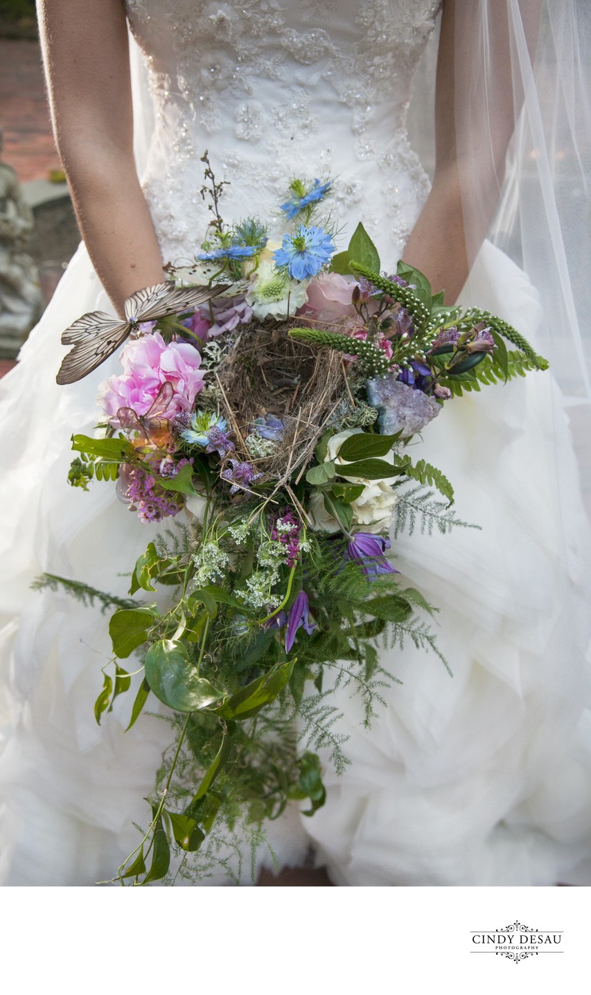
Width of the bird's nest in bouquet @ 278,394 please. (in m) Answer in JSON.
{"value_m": 0.128}

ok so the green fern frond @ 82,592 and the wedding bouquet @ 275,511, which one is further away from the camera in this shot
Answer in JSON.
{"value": "green fern frond"}

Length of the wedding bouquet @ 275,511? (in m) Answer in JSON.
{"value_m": 0.563}

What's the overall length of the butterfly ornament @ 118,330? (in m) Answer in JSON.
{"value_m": 0.154}

